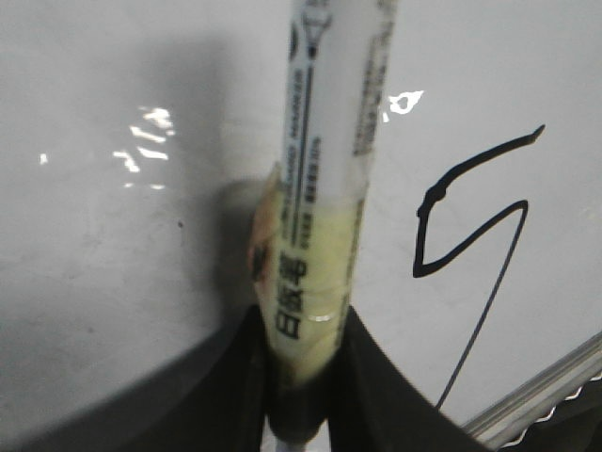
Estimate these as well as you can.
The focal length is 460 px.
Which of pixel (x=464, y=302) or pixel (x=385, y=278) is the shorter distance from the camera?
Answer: Closer: pixel (x=385, y=278)
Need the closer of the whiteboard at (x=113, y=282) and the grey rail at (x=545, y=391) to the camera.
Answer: The whiteboard, by the look of it.
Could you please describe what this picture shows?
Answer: A close-up, slightly blurry view of a white and pale yellow marker with black printing held in front of a glossy whitish surface with a black zigzag line on it, with a metal edge at the lower right.
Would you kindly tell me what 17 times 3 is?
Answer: 51
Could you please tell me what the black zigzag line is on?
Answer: The glossy whitish surface
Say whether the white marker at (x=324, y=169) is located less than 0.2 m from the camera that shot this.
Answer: Yes.
